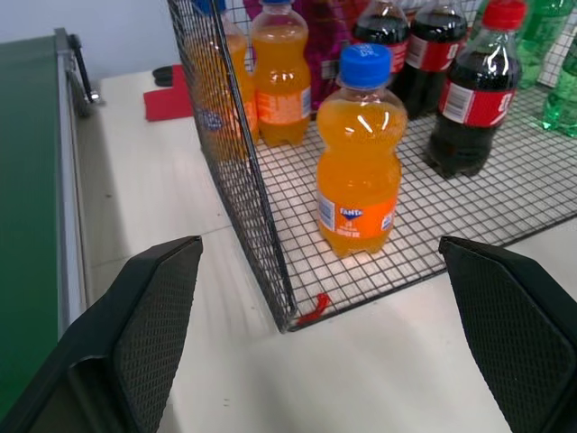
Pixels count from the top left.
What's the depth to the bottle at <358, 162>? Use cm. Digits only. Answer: 23.5
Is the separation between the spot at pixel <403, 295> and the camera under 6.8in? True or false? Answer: False.
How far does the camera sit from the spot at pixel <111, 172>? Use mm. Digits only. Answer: 389
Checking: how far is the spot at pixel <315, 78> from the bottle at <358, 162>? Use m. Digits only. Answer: 0.232
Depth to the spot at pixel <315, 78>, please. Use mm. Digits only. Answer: 426
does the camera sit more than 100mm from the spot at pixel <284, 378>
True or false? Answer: True.
